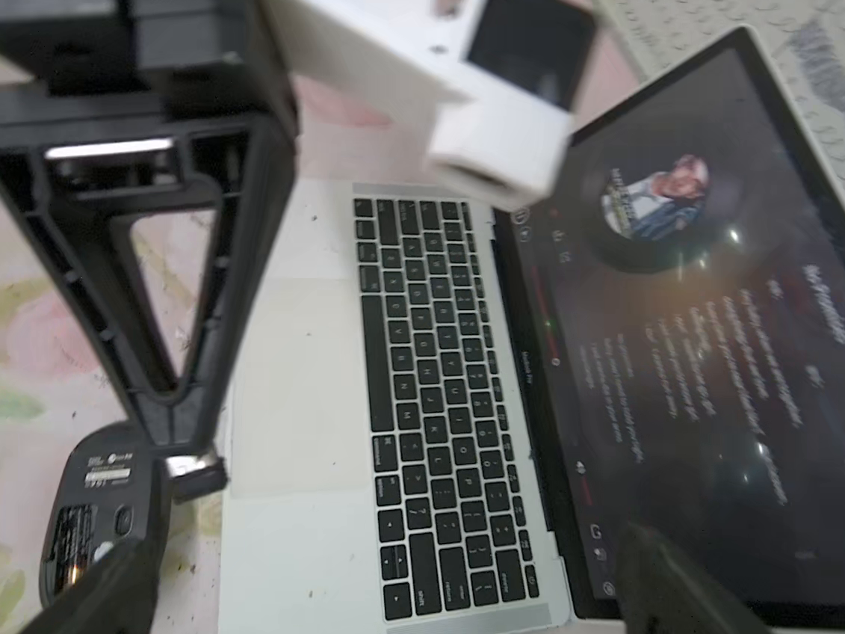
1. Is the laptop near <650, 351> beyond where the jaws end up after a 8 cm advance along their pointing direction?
Yes
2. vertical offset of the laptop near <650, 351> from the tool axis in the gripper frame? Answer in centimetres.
Down: 9.0 cm
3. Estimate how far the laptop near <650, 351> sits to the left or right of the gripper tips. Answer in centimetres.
Right: 16.4 cm
